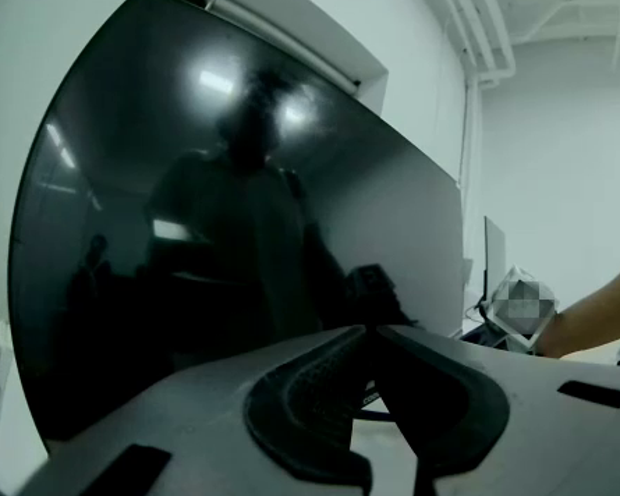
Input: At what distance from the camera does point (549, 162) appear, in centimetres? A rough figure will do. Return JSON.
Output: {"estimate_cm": 88}
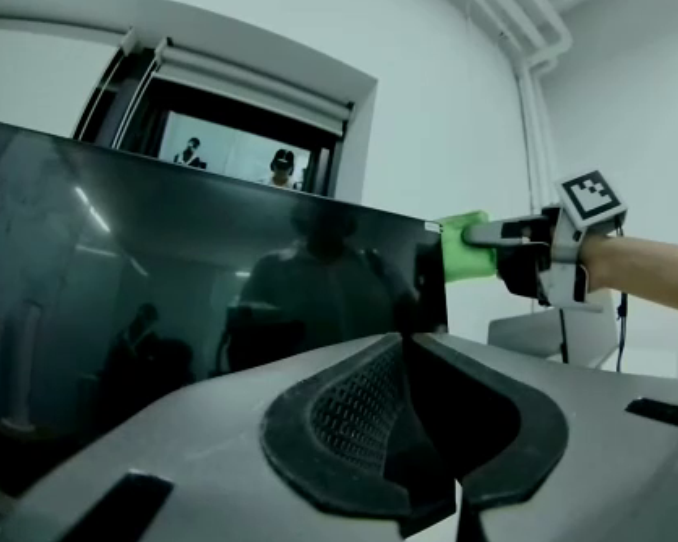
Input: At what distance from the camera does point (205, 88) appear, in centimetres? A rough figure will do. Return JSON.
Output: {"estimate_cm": 65}
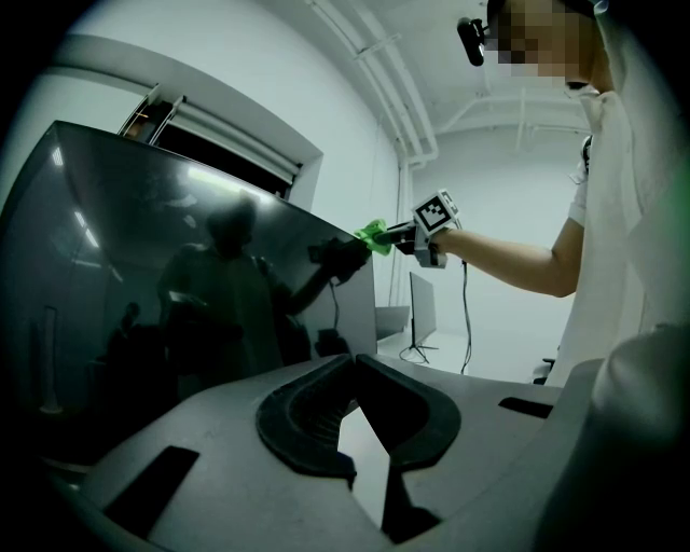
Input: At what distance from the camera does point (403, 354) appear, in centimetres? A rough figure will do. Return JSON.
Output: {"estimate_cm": 88}
